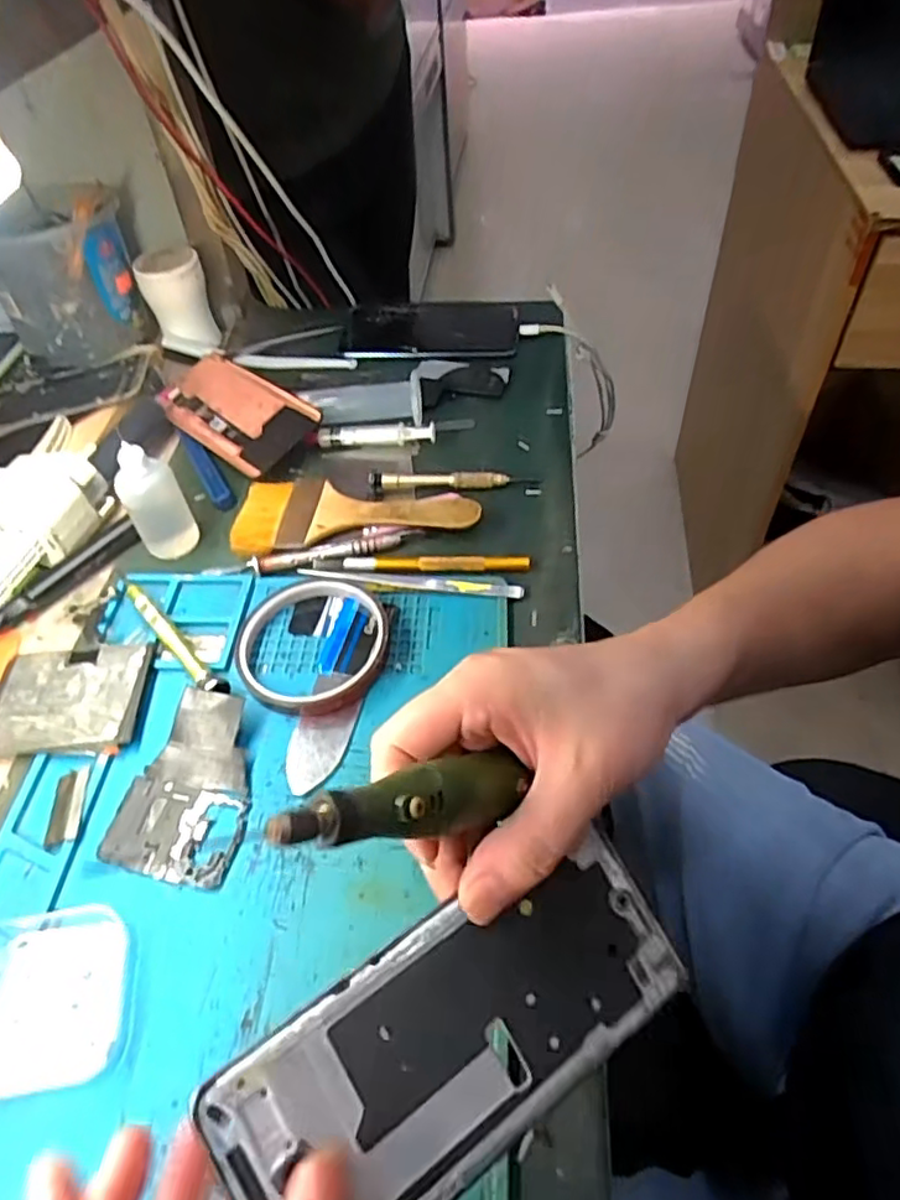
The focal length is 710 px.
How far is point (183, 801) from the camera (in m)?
0.348
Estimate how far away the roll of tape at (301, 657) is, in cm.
41.0
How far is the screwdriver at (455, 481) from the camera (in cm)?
49.4
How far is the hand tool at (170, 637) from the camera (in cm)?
42.0
